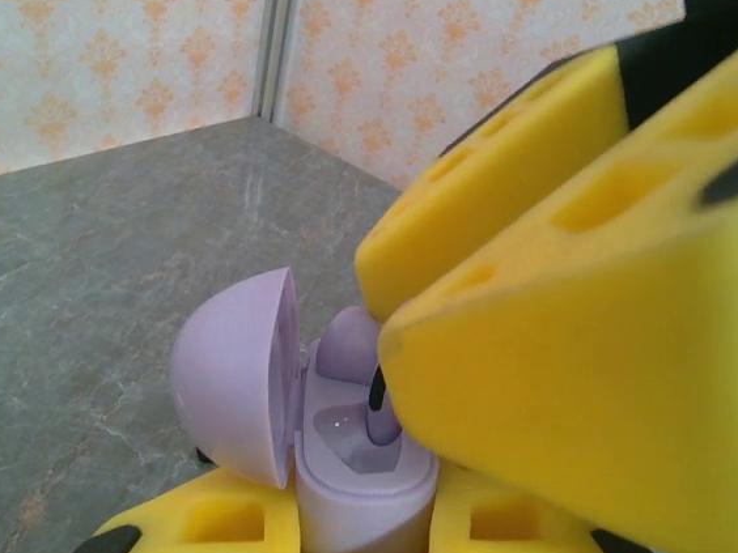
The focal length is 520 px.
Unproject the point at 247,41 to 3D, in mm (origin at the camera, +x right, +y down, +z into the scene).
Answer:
(-180, -350, 760)

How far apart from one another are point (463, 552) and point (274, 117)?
0.851 m

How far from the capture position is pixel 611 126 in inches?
3.76

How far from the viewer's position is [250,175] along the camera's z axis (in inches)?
25.42

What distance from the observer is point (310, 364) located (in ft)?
0.283

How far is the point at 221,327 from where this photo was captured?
7.0 cm

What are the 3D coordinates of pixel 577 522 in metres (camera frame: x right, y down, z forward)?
(0.026, 0.031, 0.064)

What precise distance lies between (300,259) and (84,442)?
271 mm

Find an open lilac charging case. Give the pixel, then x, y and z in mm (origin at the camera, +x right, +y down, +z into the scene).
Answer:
[360, 496], at (-1, 29, 66)

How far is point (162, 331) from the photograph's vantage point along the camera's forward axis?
40.6cm

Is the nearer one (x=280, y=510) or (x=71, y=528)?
(x=280, y=510)

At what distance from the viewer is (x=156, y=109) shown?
67.7 cm

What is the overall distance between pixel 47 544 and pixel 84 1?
525 millimetres

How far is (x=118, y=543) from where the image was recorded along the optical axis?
0.194 ft

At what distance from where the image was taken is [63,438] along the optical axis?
31.6 centimetres

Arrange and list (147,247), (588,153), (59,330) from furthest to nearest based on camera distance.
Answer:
(147,247) > (59,330) > (588,153)

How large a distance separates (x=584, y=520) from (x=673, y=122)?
0.156 feet

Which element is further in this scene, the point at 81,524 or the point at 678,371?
the point at 81,524
